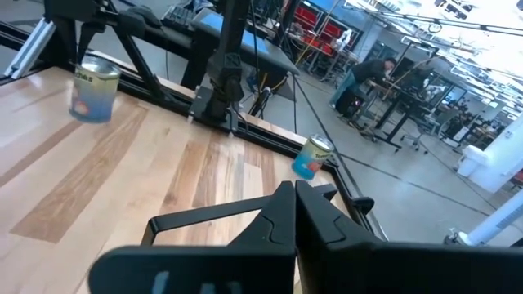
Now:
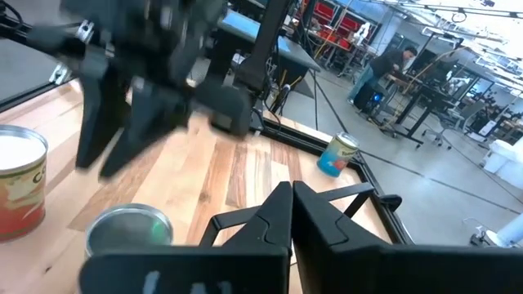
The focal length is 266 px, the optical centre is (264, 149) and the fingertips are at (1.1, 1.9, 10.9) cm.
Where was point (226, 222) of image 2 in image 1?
[167, 224]
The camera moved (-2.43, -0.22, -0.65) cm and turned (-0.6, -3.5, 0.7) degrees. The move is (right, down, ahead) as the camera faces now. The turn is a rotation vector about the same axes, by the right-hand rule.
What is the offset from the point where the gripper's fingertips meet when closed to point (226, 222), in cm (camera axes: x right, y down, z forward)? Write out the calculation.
Match in image 1: (167, 224)
Lens distortion: small
Corrected for the turn = (167, 224) rotated by (0.6, 3.5, -0.7) degrees = (186, 221)
Shift in x = 186 − 226 = -40 px
Pixels from centre = 186 − 264 = -78 px
Depth = (focal length × move right − pixels from centre × move ahead) ÷ shift = (266 × (-2.43) − (-78) × (-0.65)) ÷ (-40) = (-646.38 − 50.7) ÷ (-40) = -697.08 ÷ (-40) = 17.4 cm
Right of the camera = (x − centre x) × depth ÷ focal length = (226 − 264) × 17.4 ÷ 266 = -2.5 cm
Down from the camera = (y − centre y) × depth ÷ focal length = (222 − 149) × 17.4 ÷ 266 = 4.8 cm
Offset = (right, down, depth) − fingertips = (-2.5, 4.8, 17.4) − (1.1, 1.9, 10.9) = (-3.6, 2.9, 6.5) cm
Between the fingers? no
